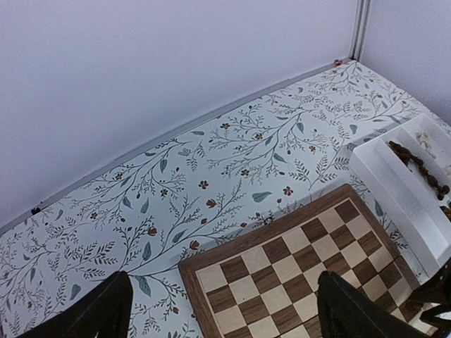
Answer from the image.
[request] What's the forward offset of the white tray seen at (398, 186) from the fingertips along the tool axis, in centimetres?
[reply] 24.1 cm.
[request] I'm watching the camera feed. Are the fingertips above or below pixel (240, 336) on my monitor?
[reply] Above.
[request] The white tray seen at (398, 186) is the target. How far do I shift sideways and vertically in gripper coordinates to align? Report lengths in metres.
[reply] Right 0.314 m, down 0.099 m.
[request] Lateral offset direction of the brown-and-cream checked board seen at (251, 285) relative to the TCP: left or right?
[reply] Right.
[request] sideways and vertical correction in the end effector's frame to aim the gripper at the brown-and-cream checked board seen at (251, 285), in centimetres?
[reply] Right 3.4 cm, down 16.8 cm.
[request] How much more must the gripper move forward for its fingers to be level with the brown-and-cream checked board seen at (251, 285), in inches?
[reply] 4.8 in.
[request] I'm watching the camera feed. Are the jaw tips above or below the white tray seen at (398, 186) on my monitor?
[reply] Below.
